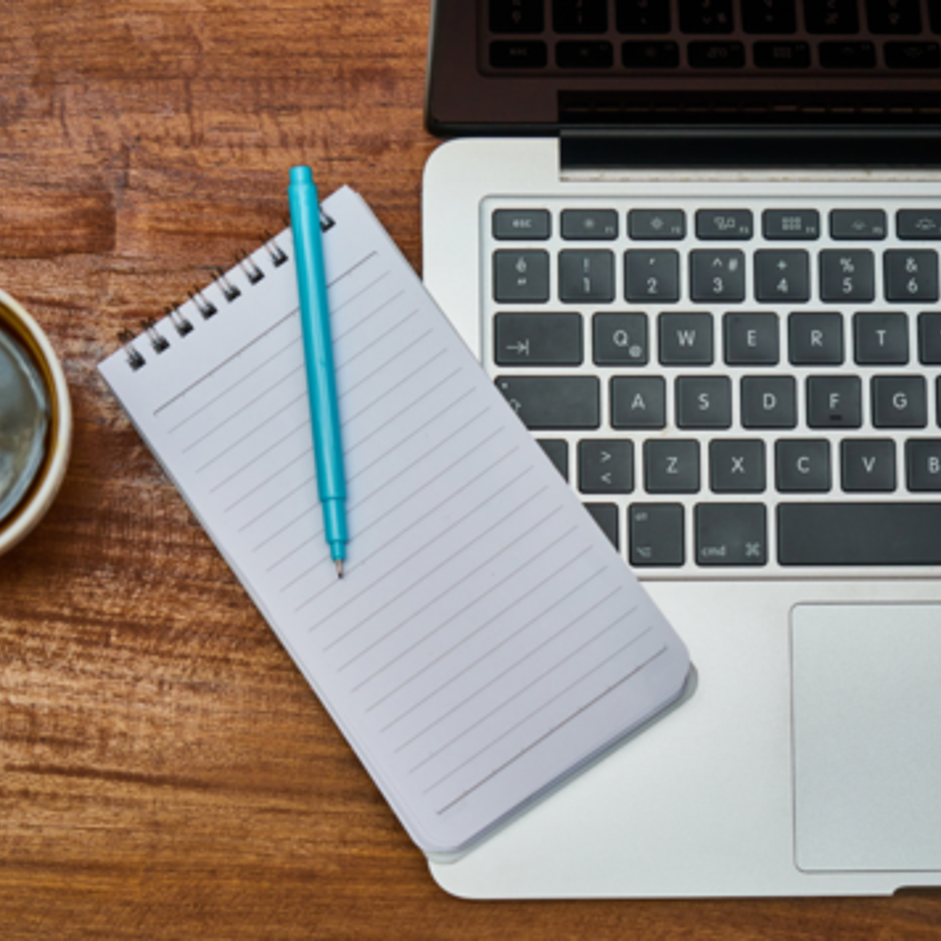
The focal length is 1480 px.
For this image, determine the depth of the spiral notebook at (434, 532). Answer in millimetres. 435 millimetres
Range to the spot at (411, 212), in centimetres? 45.5 centimetres
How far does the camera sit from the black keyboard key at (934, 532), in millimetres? 436 millimetres
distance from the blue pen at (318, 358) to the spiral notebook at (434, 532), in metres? 0.061 metres
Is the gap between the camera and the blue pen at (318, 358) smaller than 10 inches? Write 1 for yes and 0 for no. 0
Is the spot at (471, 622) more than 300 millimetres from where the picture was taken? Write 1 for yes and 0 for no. 1
